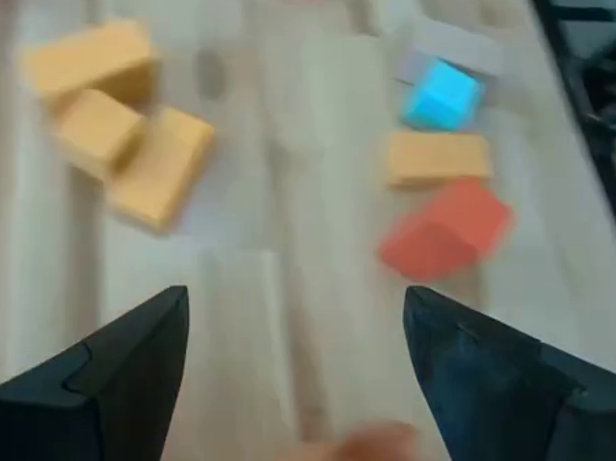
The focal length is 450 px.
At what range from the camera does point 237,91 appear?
0.261 m

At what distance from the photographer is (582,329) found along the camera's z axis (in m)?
0.276

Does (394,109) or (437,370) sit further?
(394,109)

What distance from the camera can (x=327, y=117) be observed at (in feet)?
0.894

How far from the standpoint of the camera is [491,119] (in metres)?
0.309

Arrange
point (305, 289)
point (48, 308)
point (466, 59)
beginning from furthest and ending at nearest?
point (466, 59) > point (305, 289) > point (48, 308)

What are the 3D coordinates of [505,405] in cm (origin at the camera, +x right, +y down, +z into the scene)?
(3.1, 2.8, 7.4)

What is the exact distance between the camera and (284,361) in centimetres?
22.0

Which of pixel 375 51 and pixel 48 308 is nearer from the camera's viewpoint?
pixel 48 308

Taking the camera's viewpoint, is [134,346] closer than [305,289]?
Yes

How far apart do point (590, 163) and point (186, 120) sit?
270 mm

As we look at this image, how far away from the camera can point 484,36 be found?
1.092 ft

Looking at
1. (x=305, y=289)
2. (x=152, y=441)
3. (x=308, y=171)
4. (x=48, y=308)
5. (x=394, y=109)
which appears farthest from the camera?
(x=394, y=109)

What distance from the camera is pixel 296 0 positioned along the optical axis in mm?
295

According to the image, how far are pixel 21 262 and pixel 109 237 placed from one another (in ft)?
0.137

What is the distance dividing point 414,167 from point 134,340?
21.5 cm

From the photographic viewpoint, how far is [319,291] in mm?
237

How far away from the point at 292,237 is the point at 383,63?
0.455 ft

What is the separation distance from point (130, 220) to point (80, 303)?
0.047 metres

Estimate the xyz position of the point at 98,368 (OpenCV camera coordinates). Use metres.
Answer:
(-0.031, 0.020, 0.063)

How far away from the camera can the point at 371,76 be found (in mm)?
292

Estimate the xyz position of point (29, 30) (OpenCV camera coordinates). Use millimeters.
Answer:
(-157, -113, 235)

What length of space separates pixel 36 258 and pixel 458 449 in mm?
196
